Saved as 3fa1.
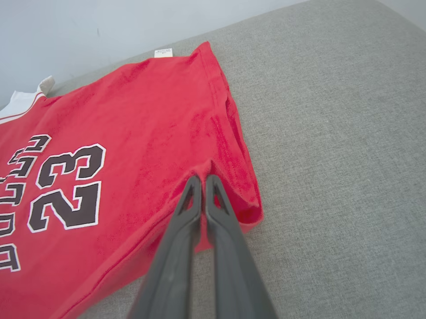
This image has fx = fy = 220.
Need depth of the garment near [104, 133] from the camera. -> 24.8 cm
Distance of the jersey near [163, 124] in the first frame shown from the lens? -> 23.5 cm
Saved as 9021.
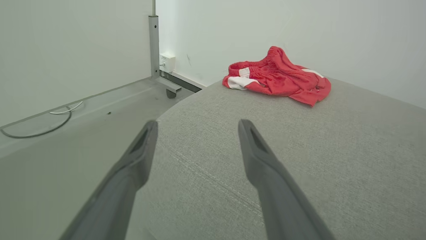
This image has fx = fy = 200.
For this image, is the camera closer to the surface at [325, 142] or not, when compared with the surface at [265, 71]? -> yes
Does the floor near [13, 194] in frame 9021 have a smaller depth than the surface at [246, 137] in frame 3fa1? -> no
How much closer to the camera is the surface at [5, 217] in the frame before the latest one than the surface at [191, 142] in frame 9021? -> 9.8 cm
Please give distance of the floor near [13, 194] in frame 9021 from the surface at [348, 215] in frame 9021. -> 72.6 cm
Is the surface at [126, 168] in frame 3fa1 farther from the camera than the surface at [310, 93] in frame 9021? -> no
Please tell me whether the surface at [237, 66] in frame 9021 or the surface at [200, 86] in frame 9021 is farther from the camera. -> the surface at [200, 86] in frame 9021
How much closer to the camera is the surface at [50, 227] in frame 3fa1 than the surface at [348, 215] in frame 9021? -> 3.3 cm
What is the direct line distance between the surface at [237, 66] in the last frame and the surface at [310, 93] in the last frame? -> 17.0 cm
